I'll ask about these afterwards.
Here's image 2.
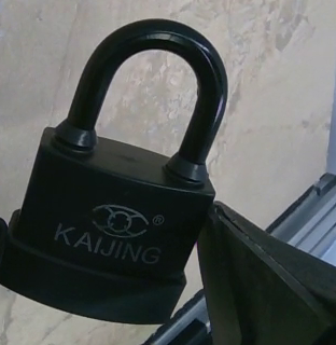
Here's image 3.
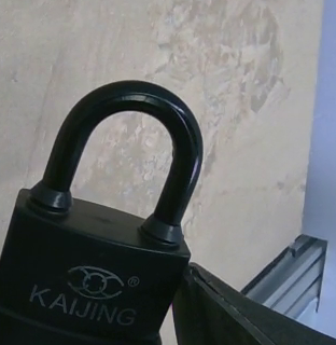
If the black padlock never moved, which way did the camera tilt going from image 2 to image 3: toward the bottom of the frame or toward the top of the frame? toward the top of the frame
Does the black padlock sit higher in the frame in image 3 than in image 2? no
